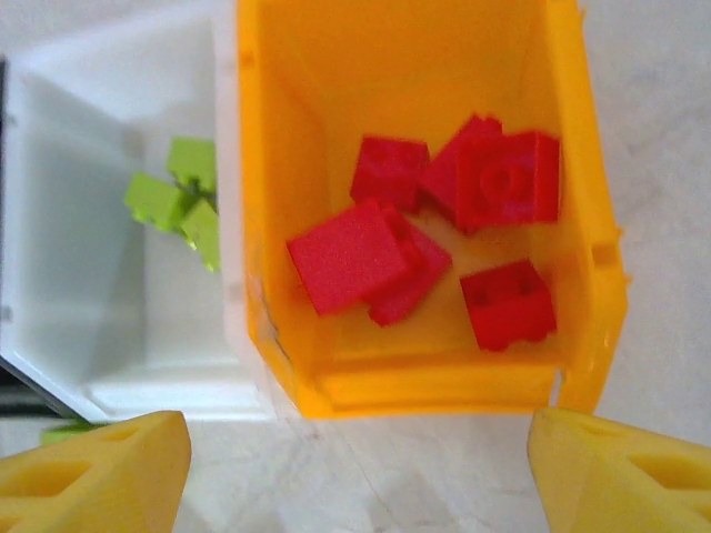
Question: Depth reading at the orange bin @ (422, 384)? Report lengths in inches. Format: JSON
Answer: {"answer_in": 6.8}

Question: Can you tell me whether the spot at pixel (188, 416) or the spot at pixel (232, 274) is closer to the camera? Format: JSON
Answer: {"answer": "spot at pixel (232, 274)"}

Question: distance from camera to the spot at pixel (650, 385)? Report lengths in inches. Format: JSON
Answer: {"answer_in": 7.4}

Question: Tell me: the spot at pixel (398, 476) or the spot at pixel (272, 29), which is nearer the camera? Format: JSON
Answer: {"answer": "spot at pixel (272, 29)"}

Question: So is the spot at pixel (249, 182) further from the camera than 10 inches, would you say? Format: JSON
Answer: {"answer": false}

